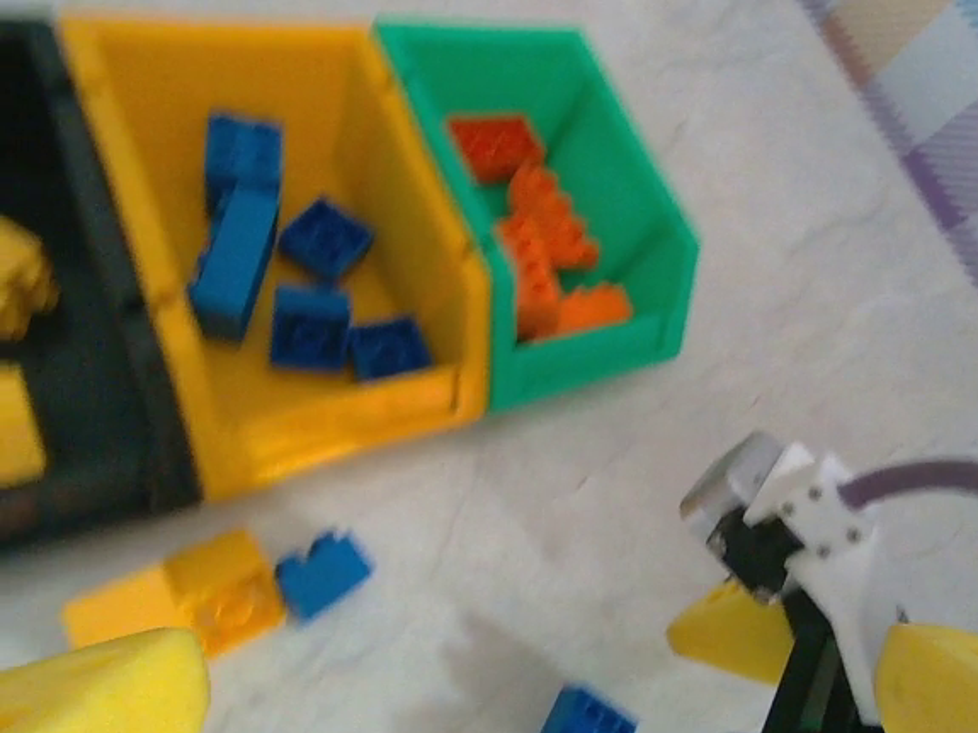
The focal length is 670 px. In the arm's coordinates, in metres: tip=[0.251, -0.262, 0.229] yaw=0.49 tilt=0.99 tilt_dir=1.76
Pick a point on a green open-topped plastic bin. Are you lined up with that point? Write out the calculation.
Green open-topped plastic bin: pixel (541, 75)
Spot straight below the gripper: (321, 716)
Error right in the picture ≈ 0.061 m
Error up in the picture ≈ 0.314 m
Picture right, in the arm's axes = (cos(yaw), sin(yaw)) = (cos(0.49), sin(0.49)) = (0.882, 0.471)
Picture up, in the arm's axes = (-sin(yaw), cos(yaw)) = (-0.471, 0.882)
Move = error right × picture right + error up × picture up = 0.061 × (0.882, 0.471) + 0.314 × (-0.471, 0.882) = (-0.094, 0.306) m
Target = tip + move = (0.251, -0.262) + (-0.094, 0.306) = (0.157, 0.044) m
Distance to move = √((-0.094)² + 0.306²) = 0.320 m
Lined up (within 0.02 m)? 0.320 ≥ 0.02, so no
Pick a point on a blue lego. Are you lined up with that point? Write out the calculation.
Blue lego: pixel (584, 732)
Spot straight below the gripper: (321, 716)
Error right in the picture ≈ 0.103 m
Error up in the picture ≈ -0.005 m
Picture right, in the arm's axes = (cos(yaw), sin(yaw)) = (cos(0.49), sin(0.49)) = (0.882, 0.471)
Picture up, in the arm's axes = (-sin(yaw), cos(yaw)) = (-0.471, 0.882)
Move = error right × picture right + error up × picture up = 0.103 × (0.882, 0.471) + (-0.005) × (-0.471, 0.882) = (0.093, 0.044) m
Target = tip + move = (0.251, -0.262) + (0.093, 0.044) = (0.344, -0.218) m
Distance to move = √(0.093² + 0.044²) = 0.103 m
Lined up (within 0.02 m)? 0.103 ≥ 0.02, so no
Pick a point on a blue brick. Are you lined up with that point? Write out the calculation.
Blue brick: pixel (312, 318)
Spot straight below the gripper: (321, 716)
Error right in the picture ≈ -0.030 m
Error up in the picture ≈ 0.156 m
Picture right, in the arm's axes = (cos(yaw), sin(yaw)) = (cos(0.49), sin(0.49)) = (0.882, 0.471)
Picture up, in the arm's axes = (-sin(yaw), cos(yaw)) = (-0.471, 0.882)
Move = error right × picture right + error up × picture up = -0.030 × (0.882, 0.471) + 0.156 × (-0.471, 0.882) = (-0.100, 0.123) m
Target = tip + move = (0.251, -0.262) + (-0.100, 0.123) = (0.151, -0.139) m
Distance to move = √((-0.100)² + 0.123²) = 0.159 m
Lined up (within 0.02 m)? 0.159 ≥ 0.02, so no
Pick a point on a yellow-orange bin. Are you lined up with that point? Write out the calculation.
Yellow-orange bin: pixel (148, 77)
Spot straight below the gripper: (321, 716)
Error right in the picture ≈ -0.111 m
Error up in the picture ≈ 0.230 m
Picture right, in the arm's axes = (cos(yaw), sin(yaw)) = (cos(0.49), sin(0.49)) = (0.882, 0.471)
Picture up, in the arm's axes = (-sin(yaw), cos(yaw)) = (-0.471, 0.882)
Move = error right × picture right + error up × picture up = -0.111 × (0.882, 0.471) + 0.230 × (-0.471, 0.882) = (-0.206, 0.151) m
Target = tip + move = (0.251, -0.262) + (-0.206, 0.151) = (0.045, -0.111) m
Distance to move = √((-0.206)² + 0.151²) = 0.255 m
Lined up (within 0.02 m)? 0.255 ≥ 0.02, so no
